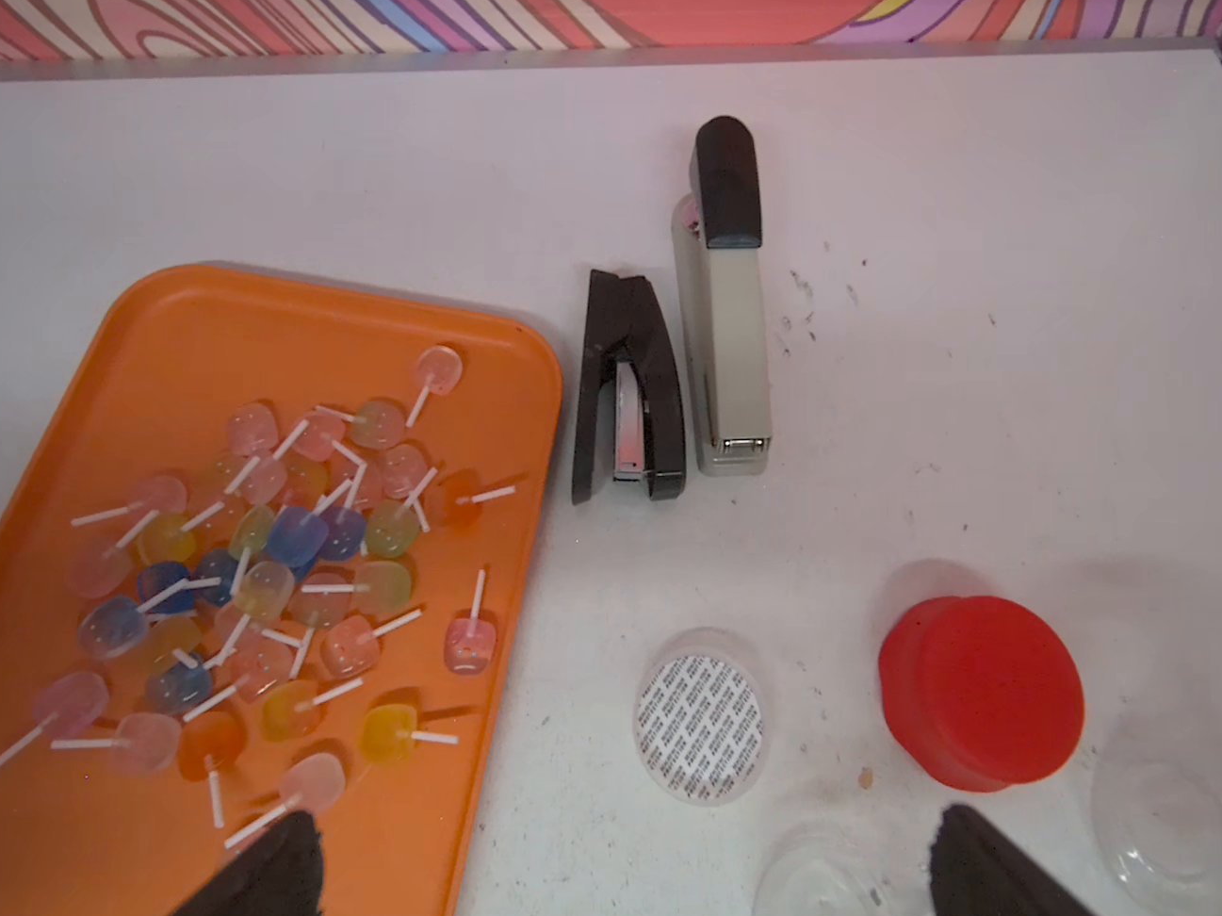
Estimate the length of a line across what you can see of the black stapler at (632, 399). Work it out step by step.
Physical size: about 9.4 cm
Opposite edges: (628, 479), (640, 276)
Size in pixels = sqrt((640 - 628)^2 + (479 - 276)^2) = 203 px
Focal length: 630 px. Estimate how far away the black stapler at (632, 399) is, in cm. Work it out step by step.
Distance = focal length * physical size / size in pixels = 630 * 9.4 / 203 = 29.2 cm
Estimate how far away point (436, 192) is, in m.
0.35
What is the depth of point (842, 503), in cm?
29.6
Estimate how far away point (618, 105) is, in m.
0.38
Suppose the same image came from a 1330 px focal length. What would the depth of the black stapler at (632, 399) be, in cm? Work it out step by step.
Distance = focal length * physical size / size in pixels = 1330 * 9.4 / 203 = 61.6 cm
